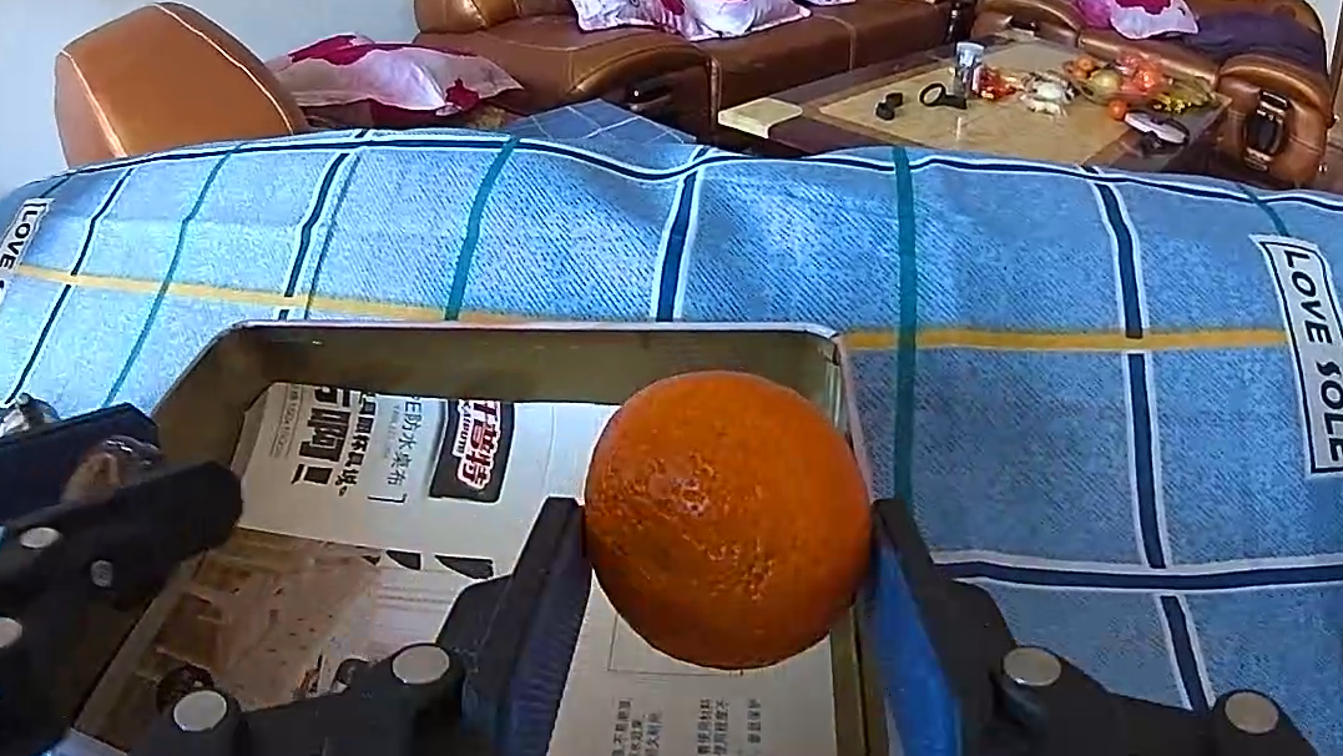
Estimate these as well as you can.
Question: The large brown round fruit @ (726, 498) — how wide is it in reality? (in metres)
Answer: 0.042 metres

